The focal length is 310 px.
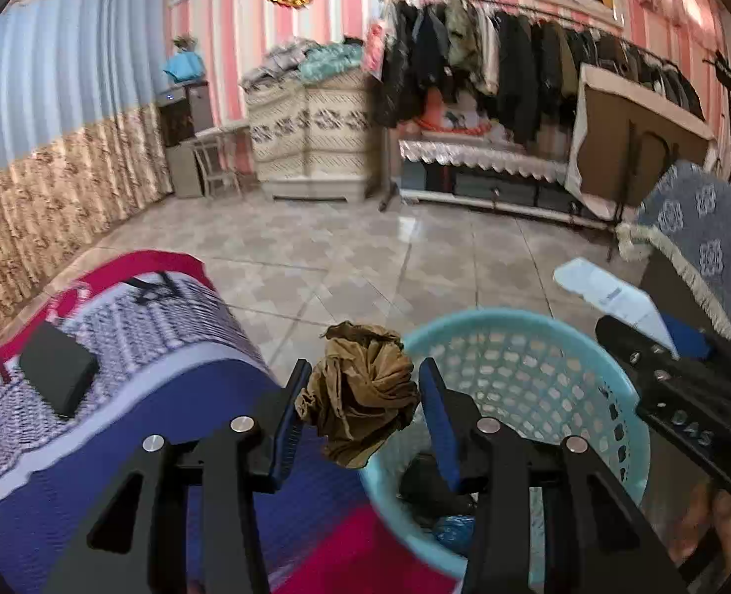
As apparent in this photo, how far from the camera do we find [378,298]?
1.117 meters

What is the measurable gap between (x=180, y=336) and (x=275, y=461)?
0.779 feet

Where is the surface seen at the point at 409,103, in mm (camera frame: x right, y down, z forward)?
(243, -1054, 1428)

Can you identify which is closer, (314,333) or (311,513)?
(311,513)

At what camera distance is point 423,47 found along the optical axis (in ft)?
3.768

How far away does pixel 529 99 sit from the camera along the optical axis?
1.136 metres

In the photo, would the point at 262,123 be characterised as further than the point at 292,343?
Yes

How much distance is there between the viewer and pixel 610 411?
20.8 cm

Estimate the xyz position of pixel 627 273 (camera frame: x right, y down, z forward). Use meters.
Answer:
(1.428, -0.122, 1.212)

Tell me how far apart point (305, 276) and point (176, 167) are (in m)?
1.962

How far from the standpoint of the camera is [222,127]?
73.06 inches

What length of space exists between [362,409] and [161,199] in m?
3.124

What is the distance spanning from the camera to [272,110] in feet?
5.103

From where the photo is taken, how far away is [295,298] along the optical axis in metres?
1.123

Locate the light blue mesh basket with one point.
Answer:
(537, 367)

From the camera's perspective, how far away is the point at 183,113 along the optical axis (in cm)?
185.2

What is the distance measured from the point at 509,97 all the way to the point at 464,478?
1679mm

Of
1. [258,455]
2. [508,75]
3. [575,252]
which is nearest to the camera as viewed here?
[258,455]
